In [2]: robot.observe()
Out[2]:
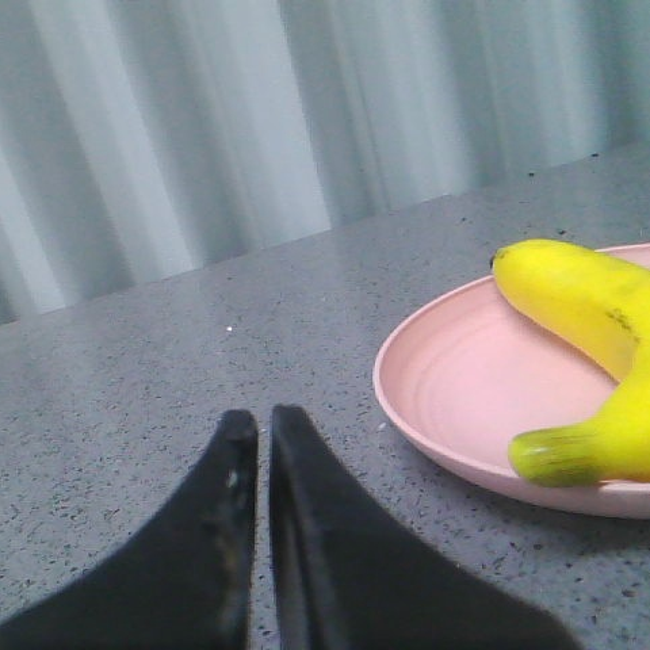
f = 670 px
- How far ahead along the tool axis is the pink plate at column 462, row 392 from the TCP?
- Approximately 185 millimeters
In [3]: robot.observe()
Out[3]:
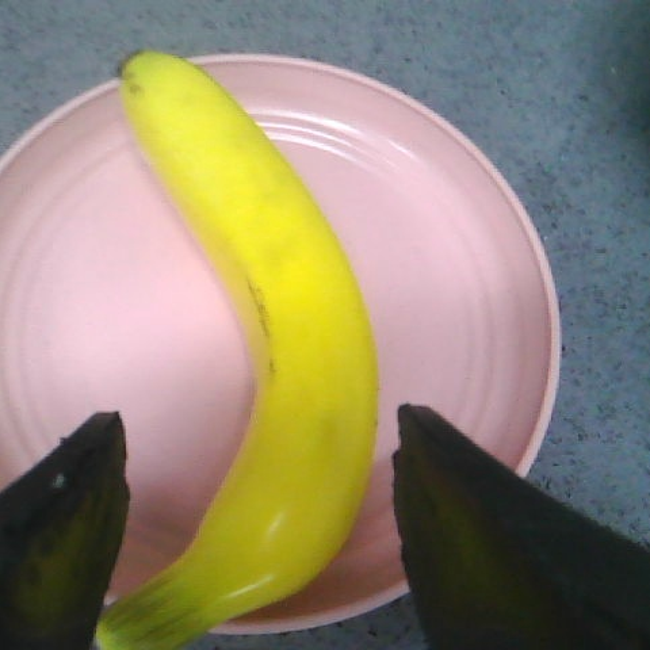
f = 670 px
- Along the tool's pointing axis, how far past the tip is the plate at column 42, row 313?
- Approximately 118 millimeters
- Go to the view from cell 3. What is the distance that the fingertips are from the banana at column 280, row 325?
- Approximately 80 millimeters
